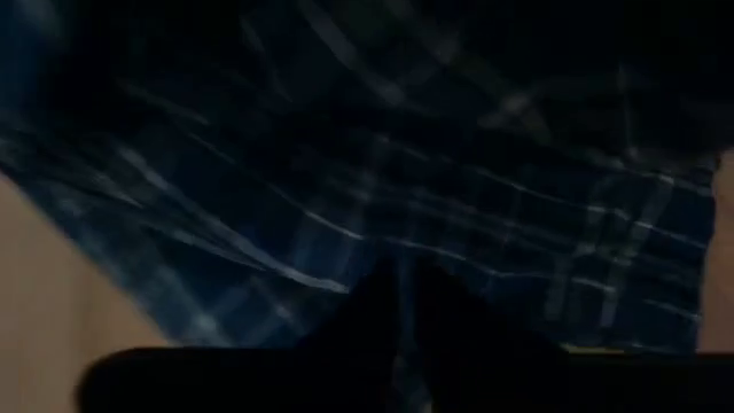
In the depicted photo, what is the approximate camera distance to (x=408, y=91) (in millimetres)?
188

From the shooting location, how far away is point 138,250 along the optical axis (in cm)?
17.8

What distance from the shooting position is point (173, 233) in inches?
7.07

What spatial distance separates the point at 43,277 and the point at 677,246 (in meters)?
0.31

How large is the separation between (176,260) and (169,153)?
5.4cm

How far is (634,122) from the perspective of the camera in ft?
0.57

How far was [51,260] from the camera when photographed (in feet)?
0.65

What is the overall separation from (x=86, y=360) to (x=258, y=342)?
0.294 feet

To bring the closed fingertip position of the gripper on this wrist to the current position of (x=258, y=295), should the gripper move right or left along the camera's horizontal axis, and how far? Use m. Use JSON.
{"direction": "left", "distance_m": 0.061}

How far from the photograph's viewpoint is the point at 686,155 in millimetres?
168

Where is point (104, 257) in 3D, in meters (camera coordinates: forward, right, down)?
(0.178, -0.126, 0.024)

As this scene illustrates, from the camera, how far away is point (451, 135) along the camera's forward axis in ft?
0.61

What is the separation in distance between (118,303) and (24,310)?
5.1 centimetres

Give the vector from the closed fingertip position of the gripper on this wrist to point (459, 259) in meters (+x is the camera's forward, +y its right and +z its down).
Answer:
(0.058, 0.031, 0.005)

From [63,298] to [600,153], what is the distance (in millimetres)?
278

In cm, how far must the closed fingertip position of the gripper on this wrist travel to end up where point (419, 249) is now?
6.2

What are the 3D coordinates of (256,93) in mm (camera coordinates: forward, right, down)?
(192, -57, -59)

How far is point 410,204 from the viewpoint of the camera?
177 mm

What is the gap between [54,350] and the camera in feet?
0.59

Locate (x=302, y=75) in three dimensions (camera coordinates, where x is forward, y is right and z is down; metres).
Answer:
(0.189, -0.033, -0.068)

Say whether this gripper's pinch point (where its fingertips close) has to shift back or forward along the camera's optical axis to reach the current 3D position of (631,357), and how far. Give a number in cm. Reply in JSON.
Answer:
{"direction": "back", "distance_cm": 7.5}

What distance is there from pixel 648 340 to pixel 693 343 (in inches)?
0.64
